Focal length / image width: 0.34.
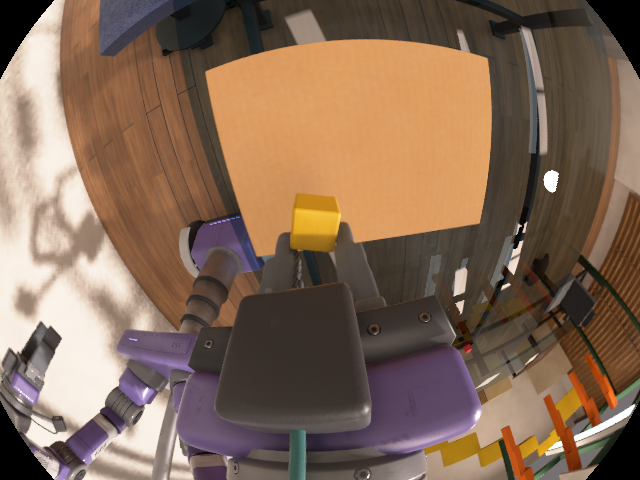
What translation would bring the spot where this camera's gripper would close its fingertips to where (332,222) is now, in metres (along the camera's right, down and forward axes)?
(0.010, -0.012, -0.034)

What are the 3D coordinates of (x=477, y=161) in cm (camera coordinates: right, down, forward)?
(22.1, -11.0, 23.2)

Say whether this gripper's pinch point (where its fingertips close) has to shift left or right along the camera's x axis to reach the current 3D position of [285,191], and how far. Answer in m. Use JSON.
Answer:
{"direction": "left", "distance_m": 0.039}

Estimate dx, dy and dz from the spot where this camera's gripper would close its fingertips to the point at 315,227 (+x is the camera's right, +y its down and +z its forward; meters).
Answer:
(0.000, -0.010, -0.033)

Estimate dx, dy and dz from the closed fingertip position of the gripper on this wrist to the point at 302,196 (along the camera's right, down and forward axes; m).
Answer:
(-0.009, -0.030, -0.022)

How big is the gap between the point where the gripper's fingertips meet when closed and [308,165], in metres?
0.119

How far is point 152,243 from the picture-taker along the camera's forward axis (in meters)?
1.333

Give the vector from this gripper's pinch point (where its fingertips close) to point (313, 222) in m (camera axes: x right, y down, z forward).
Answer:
(-0.001, -0.012, -0.035)

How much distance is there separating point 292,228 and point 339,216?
2.8 cm

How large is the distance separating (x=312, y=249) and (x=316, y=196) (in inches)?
1.38

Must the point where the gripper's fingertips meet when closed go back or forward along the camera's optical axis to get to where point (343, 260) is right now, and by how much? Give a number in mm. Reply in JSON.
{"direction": "back", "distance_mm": 45}

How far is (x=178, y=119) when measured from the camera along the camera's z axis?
2.969 ft

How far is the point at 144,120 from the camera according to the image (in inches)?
34.00

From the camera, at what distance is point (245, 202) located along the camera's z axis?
259 mm

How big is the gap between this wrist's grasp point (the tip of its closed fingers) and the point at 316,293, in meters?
0.105

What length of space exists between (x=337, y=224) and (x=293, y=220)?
2.6 cm

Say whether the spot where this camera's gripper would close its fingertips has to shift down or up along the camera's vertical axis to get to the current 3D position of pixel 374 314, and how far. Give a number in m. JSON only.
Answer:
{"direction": "down", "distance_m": 0.023}

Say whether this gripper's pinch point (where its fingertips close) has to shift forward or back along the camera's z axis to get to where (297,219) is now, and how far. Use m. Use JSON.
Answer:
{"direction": "back", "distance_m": 0.036}

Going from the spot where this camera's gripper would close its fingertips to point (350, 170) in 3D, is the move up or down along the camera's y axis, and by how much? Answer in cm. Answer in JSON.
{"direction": "up", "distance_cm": 8.4}

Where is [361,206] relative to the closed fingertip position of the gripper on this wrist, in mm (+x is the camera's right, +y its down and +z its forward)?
(55, -45, 110)
